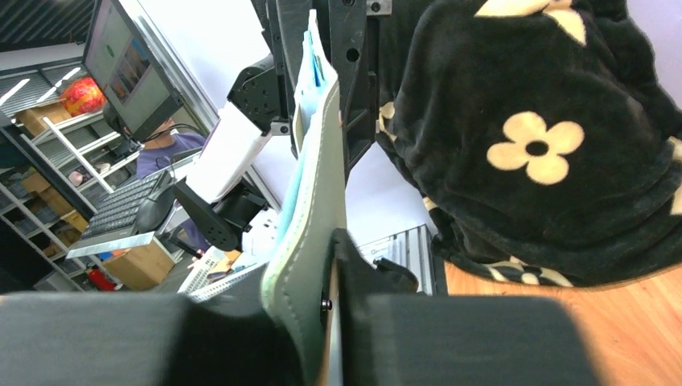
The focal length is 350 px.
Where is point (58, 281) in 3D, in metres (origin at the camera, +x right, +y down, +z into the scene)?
(-3.293, 1.070, 4.034)

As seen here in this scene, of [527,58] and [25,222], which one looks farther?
[25,222]

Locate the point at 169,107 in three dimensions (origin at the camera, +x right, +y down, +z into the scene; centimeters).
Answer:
(-29.4, -14.6, 60.1)

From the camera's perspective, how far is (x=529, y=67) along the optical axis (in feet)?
1.335

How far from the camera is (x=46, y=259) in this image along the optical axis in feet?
13.147

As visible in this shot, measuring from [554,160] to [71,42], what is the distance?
210.82 inches

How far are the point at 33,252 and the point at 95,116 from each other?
171.5 centimetres

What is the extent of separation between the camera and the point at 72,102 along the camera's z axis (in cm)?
380.9

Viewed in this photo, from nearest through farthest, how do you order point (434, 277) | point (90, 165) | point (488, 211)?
point (488, 211), point (434, 277), point (90, 165)

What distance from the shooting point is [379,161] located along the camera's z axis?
743mm

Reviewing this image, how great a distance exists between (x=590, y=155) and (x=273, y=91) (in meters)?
0.396

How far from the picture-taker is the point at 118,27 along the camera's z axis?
0.560 metres

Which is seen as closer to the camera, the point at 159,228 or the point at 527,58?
the point at 527,58

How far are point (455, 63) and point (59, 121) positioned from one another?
4.635 m

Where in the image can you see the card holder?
(318,186)

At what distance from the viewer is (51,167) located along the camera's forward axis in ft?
12.045

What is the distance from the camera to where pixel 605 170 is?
1.421ft

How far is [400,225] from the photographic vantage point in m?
0.810
